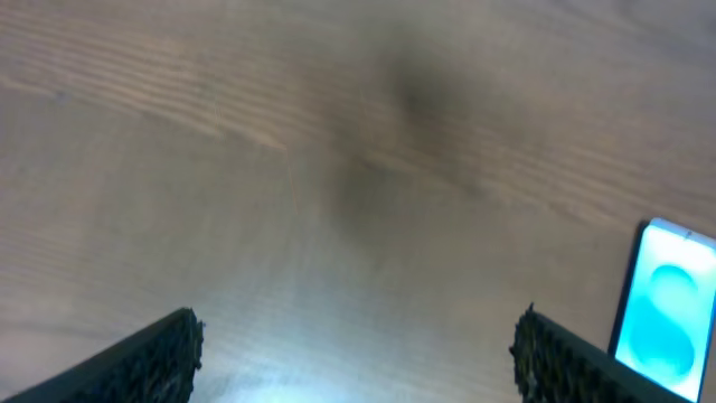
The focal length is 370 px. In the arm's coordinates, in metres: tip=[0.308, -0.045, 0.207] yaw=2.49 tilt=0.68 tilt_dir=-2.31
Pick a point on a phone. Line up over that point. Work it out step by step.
Phone: at (660, 341)
Spot straight below the gripper: (340, 298)
Offset right in the image ~ 0.269 m
Offset up in the image ~ -0.034 m
Image right, in the arm's axes = (cos(yaw), sin(yaw)) = (cos(2.49), sin(2.49)) = (-0.795, 0.606)
Image up, in the arm's axes = (-sin(yaw), cos(yaw)) = (-0.606, -0.795)
Move = offset right * image right + offset up * image up = 0.269 * (-0.795, 0.606) + (-0.034) * (-0.606, -0.795) = (-0.193, 0.190) m
New position = tip + move = (0.308, -0.045) + (-0.193, 0.190) = (0.115, 0.145) m
Distance to move = sqrt((-0.193)**2 + 0.190**2) = 0.271 m
Already lined up (within 0.02 m)? 0.271 >= 0.02, so no
